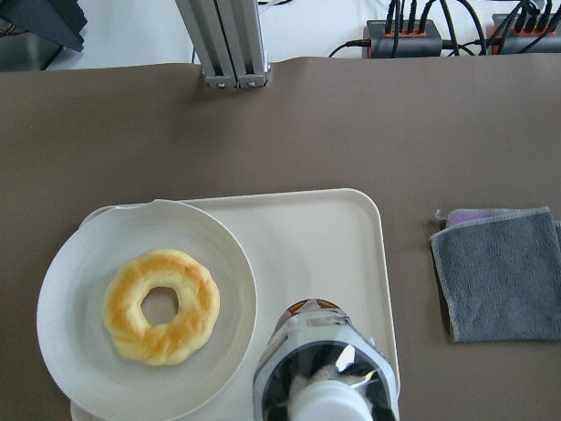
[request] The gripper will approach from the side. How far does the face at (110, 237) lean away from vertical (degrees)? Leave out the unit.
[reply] 55
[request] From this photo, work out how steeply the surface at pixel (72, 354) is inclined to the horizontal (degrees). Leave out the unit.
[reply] 48
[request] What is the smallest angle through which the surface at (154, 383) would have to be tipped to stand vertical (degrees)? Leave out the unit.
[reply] 84
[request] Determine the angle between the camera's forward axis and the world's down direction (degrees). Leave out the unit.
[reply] 10
